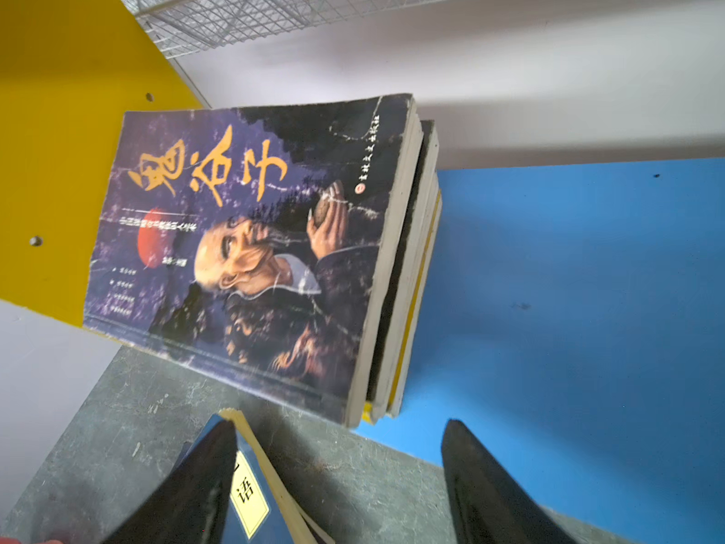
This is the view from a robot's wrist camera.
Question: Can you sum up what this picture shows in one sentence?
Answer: A small stack of books with Chinese writing on the top cover sits at the end of a brightly painted shelf, with another book lower down near the dark gripper fingers.

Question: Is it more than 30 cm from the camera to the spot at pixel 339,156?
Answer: Nope

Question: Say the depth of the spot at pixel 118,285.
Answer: 19.7 cm

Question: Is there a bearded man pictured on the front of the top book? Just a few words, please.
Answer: Yes, there is.

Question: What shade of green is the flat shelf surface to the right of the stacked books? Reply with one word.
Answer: Blue

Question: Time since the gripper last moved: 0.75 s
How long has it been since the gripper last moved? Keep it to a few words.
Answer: 0.75 seconds

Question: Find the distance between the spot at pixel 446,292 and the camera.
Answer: 21.7 cm

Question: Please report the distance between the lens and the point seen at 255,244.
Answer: 16.4 cm

